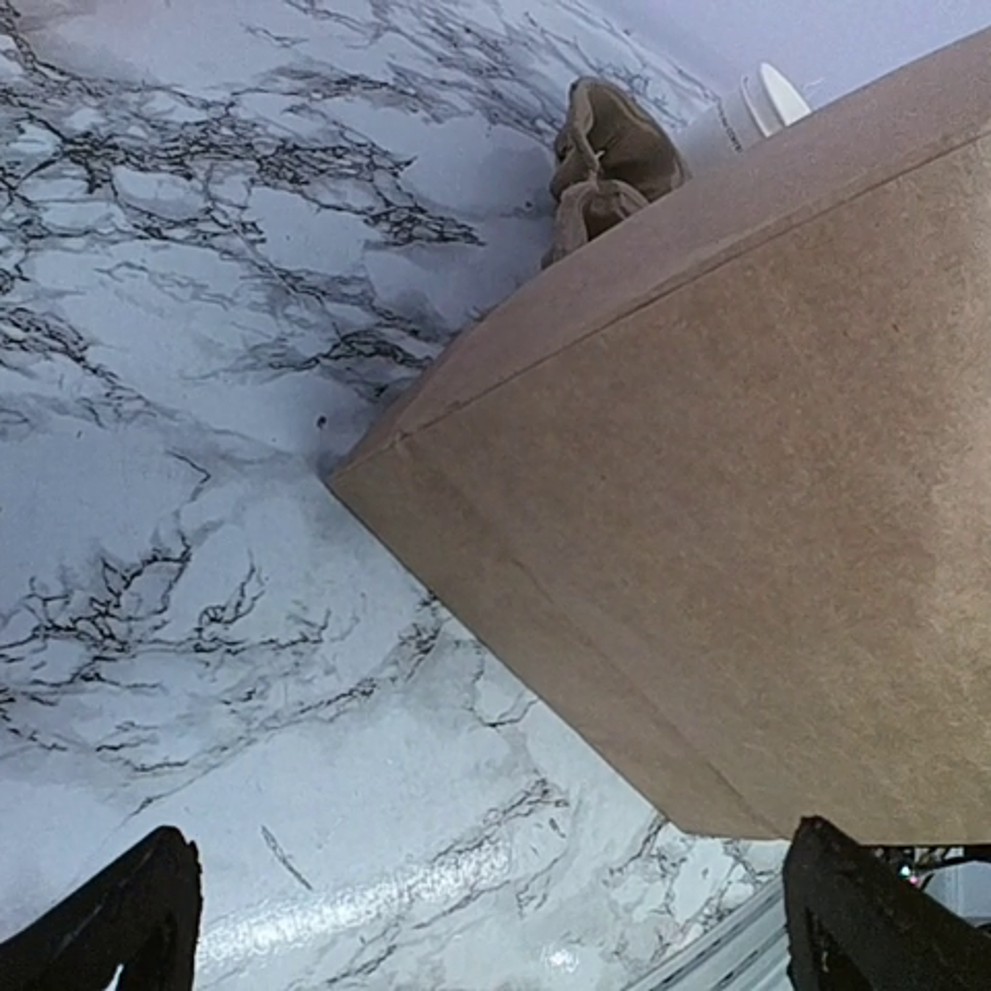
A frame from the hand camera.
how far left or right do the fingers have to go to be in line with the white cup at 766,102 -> Right by 17.4 cm.
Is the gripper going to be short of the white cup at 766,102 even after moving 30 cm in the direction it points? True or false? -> True.
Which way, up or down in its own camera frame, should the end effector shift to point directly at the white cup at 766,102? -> Up.
